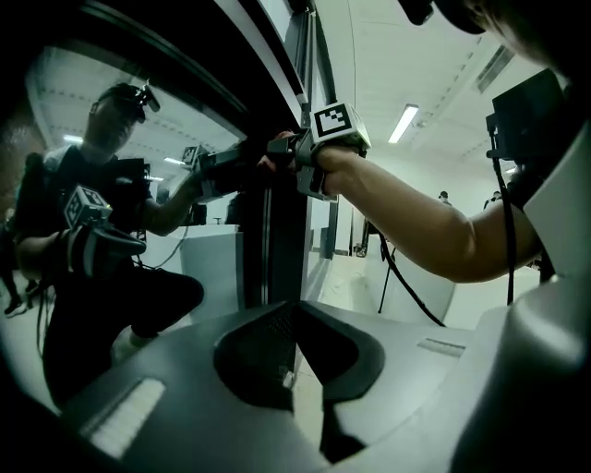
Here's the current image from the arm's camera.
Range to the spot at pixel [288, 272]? 361 millimeters.
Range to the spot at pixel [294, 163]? 265 millimeters.
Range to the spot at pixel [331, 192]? 238 millimeters.
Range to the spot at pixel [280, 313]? 88 millimeters.
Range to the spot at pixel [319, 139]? 185 millimeters.
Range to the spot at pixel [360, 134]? 166 millimeters.
